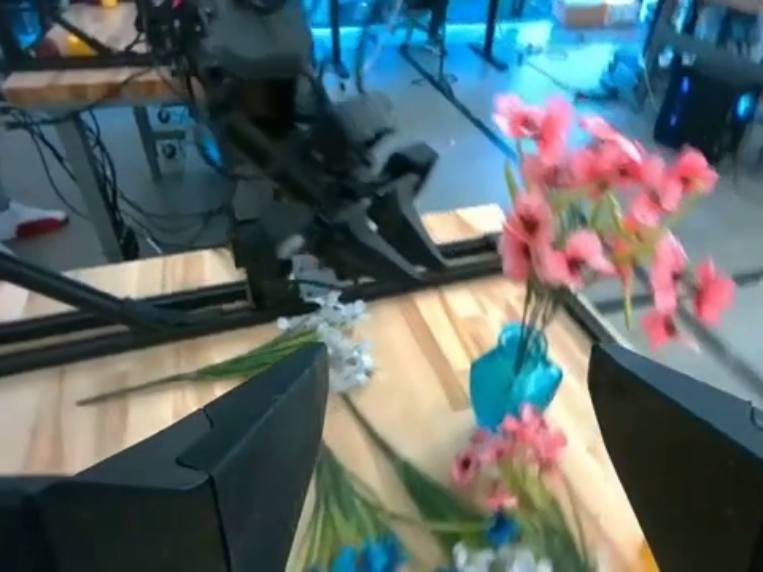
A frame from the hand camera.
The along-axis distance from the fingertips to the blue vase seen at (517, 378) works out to 31.9 centimeters.
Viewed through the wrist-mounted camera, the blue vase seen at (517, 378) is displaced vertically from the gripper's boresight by 19.7 centimeters down.
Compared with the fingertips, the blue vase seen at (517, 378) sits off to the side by 7.6 centimeters right.
